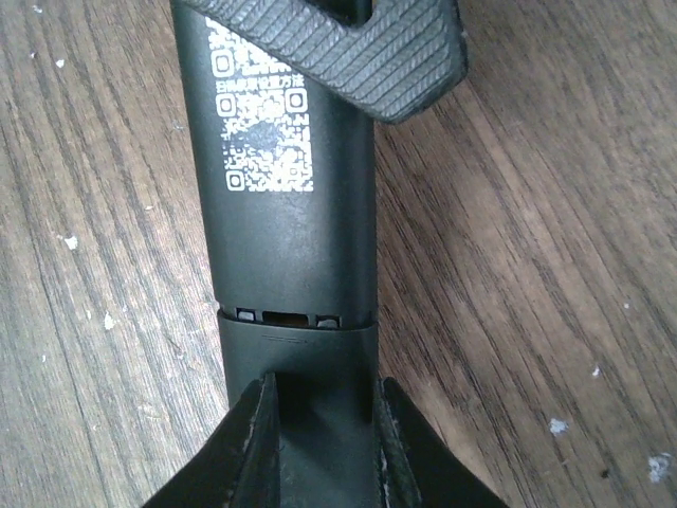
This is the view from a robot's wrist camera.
Input: Shift needed to aim at the white QR code, excluding any forward motion (millimeters)? No need to be exact. Use a full sentence.
Output: In its own frame, the gripper should go toward the white QR code by 15 millimeters left and 65 millimeters up.
Input: How far does the TCP still need to travel forward to reach the level of the white QR code (millimeters)? No need to be exact. Use a full sentence.
Output: Looking down the gripper's axis, the fingertips are behind the white QR code by 9 millimeters.
